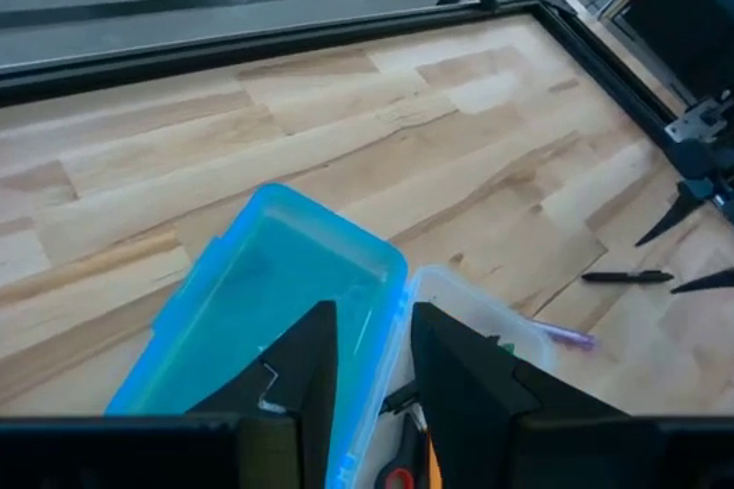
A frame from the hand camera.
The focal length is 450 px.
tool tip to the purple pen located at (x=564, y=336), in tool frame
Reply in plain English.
The gripper-frame move from the fingertips to the purple pen located at (x=564, y=336) is 0.190 m right, 0.155 m down and 0.247 m forward.
